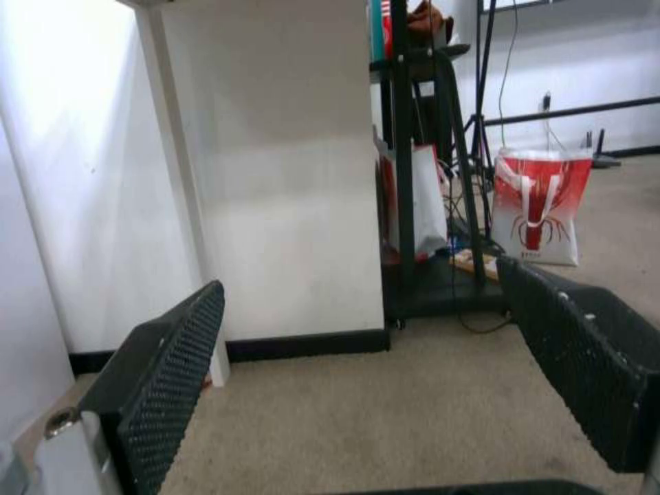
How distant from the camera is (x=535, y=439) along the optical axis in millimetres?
634

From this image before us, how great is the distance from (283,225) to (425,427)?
48.5 cm

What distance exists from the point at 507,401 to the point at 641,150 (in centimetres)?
304.6

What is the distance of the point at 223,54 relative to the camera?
77.4cm

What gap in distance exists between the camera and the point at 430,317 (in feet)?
3.408

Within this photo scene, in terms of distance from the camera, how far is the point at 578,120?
268.3cm

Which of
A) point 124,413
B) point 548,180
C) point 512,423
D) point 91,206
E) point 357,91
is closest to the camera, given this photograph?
point 124,413

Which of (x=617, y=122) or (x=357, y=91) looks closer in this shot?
(x=357, y=91)

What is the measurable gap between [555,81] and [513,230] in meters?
2.004

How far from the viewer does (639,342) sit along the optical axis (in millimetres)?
75

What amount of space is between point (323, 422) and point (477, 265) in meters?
0.577

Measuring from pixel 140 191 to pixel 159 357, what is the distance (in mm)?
932

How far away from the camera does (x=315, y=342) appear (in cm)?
93.4

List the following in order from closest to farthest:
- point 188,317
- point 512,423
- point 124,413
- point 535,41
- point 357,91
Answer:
point 124,413, point 188,317, point 512,423, point 357,91, point 535,41

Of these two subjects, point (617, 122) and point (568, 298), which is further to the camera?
point (617, 122)

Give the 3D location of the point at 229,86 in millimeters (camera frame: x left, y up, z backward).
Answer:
(245, 301, -790)

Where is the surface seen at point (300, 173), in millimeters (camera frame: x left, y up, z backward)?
(79, 151, -829)

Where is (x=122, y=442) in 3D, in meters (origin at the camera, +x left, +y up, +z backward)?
(0.042, -0.028, -0.066)

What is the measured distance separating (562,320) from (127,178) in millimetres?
994

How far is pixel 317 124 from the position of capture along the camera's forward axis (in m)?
0.798

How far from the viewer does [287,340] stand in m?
0.939

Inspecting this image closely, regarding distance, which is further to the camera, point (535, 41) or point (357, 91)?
point (535, 41)

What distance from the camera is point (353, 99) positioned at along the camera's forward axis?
780 millimetres
